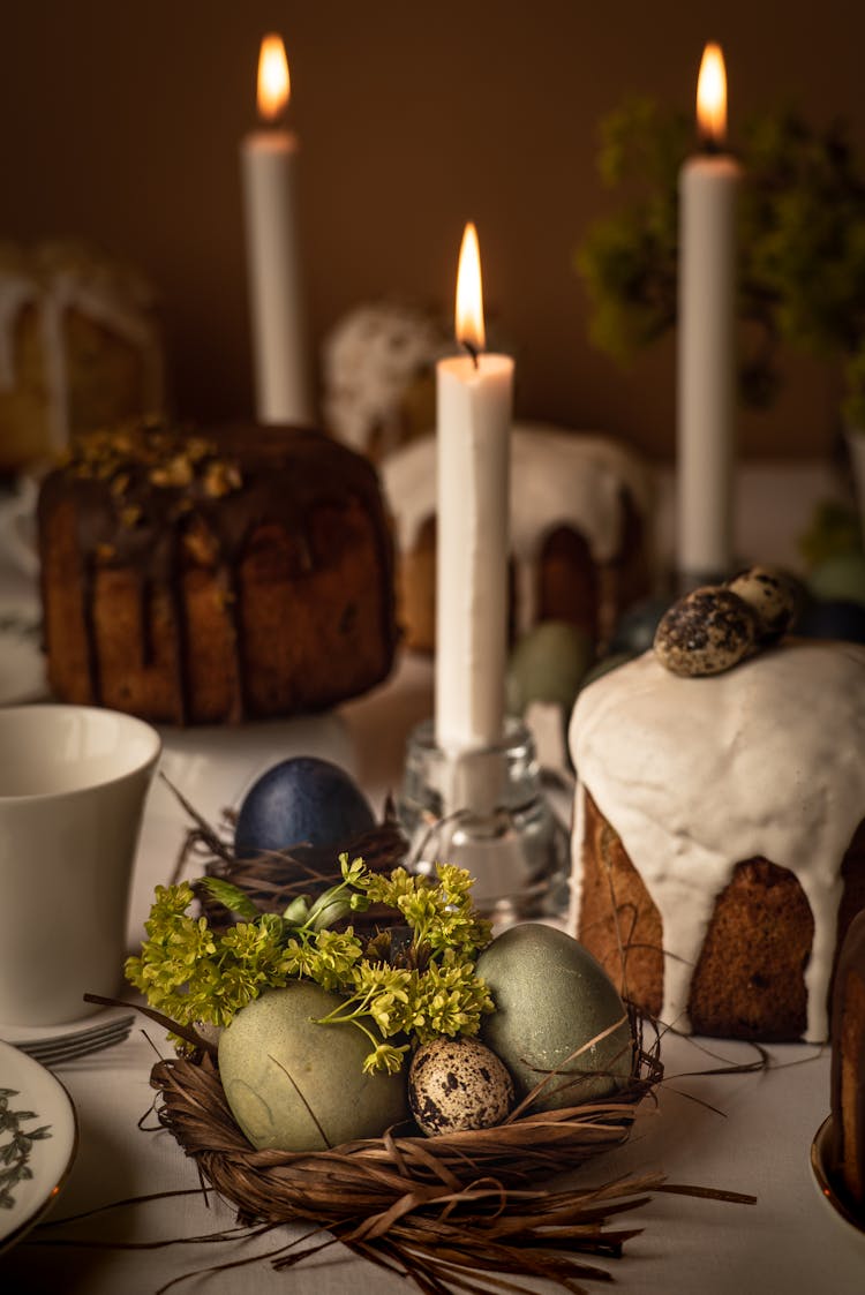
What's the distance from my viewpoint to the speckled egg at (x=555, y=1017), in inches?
Approximately 25.2 in
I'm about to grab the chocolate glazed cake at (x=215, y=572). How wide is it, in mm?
Approximately 131 mm
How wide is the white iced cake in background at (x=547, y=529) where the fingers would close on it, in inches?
Approximately 4.4 in
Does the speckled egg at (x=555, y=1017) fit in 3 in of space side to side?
Yes
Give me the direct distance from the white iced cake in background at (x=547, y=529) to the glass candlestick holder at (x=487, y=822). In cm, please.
Approximately 22.7 cm
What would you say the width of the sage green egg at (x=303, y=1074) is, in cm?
Approximately 4.7 cm
